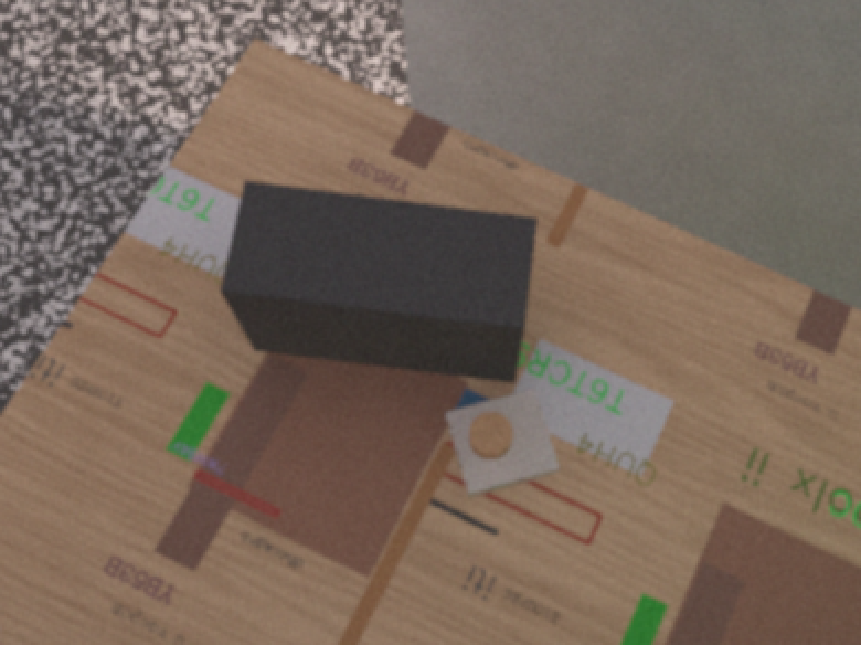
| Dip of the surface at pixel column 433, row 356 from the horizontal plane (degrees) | 90 |
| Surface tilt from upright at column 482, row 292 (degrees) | 90 |
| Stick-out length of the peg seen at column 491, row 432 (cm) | 2 |
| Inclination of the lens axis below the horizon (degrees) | 69 |
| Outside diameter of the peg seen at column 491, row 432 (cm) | 3 |
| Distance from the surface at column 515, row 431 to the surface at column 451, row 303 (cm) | 14 |
